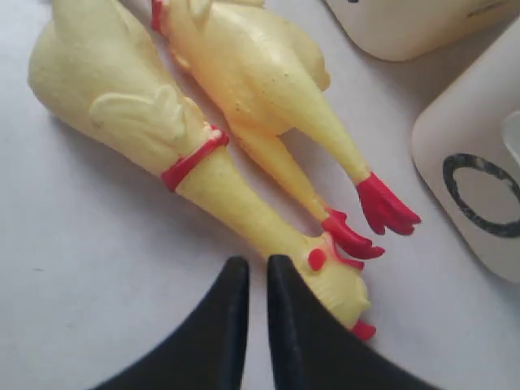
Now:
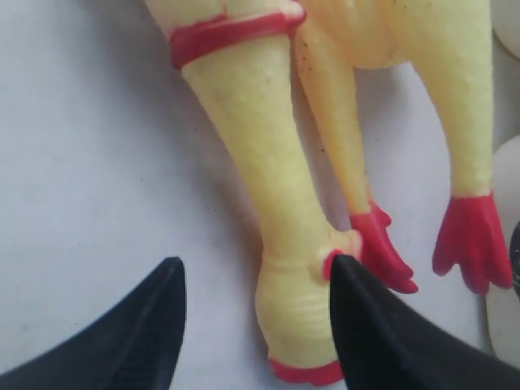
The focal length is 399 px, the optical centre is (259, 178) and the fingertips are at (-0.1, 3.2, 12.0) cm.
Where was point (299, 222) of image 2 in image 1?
[282, 243]
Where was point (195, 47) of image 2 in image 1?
[175, 178]
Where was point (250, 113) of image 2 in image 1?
[222, 196]
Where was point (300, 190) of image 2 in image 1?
[272, 224]
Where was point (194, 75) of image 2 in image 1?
[183, 191]
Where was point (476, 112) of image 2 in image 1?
[335, 137]
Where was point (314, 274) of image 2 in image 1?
[307, 270]
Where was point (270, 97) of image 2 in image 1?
[227, 182]
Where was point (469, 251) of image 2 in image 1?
[382, 213]
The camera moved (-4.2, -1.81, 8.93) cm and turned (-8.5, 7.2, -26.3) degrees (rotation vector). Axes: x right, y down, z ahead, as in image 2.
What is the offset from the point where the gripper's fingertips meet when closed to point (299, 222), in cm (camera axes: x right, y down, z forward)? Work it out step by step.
Match in image 1: (282, 243)
Lens distortion: small
Without the rotation = (282, 243) rotated by (8.5, -7.2, 26.3) degrees = (216, 177)
Disparity in x = 216 - 299 = -83 px
Pixels from centre = 216 - 259 = -43 px
Depth = (focal length * move right - pixels from centre * move ahead) / disparity = (399 * (-4.2) - (-43) * 8.93) / (-83) = (-1675.8 - (-383.99)) / (-83) = -1291.81 / (-83) = 15.6 cm
Right of the camera = (x - centre x) * depth / focal length = (299 - 259) * 15.6 / 399 = 1.6 cm
Down from the camera = (y - centre y) * depth / focal length = (222 - 178) * 15.6 / 399 = 1.7 cm
Offset = (right, down, depth) - fingertips = (1.6, 1.7, 15.6) - (-0.1, 3.2, 12.0) = (1.7, -1.5, 3.6) cm
Is that point where the fingertips would close? no
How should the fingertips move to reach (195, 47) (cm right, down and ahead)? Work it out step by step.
Match in image 1: (175, 178)
Lens distortion: small
Without the rotation = (175, 178) rotated by (8.5, -7.2, 26.3) degrees = (144, 68)
Disparity in x = 144 - 195 = -51 px
Pixels from centre = 144 - 259 = -115 px
Depth = (focal length * move right - pixels from centre * move ahead) / disparity = (399 * (-4.2) - (-115) * 8.93) / (-51) = (-1675.8 - (-1026.95)) / (-51) = -648.85 / (-51) = 12.7 cm
Right of the camera = (x - centre x) * depth / focal length = (195 - 259) * 12.7 / 399 = -2.0 cm
Down from the camera = (y - centre y) * depth / focal length = (47 - 178) * 12.7 / 399 = -4.2 cm
Offset = (right, down, depth) - fingertips = (-2.0, -4.2, 12.7) - (-0.1, 3.2, 12.0) = (-1.9, -7.4, 0.7) cm
Is that point where the fingertips would close? no
